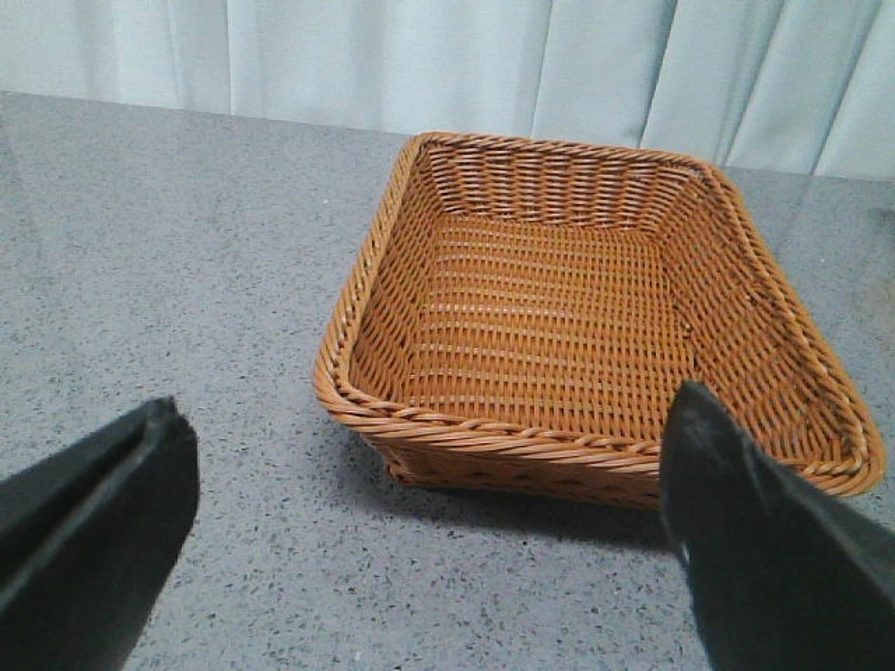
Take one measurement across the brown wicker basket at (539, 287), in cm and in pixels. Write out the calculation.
True span ≈ 24.2 cm
Edges: (340, 299), (829, 346)
Span in the image = √((829 − 340)² + (346 − 299)²) = 491 px
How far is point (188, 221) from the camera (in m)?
0.529
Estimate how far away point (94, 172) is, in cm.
58.5
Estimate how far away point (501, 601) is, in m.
0.282
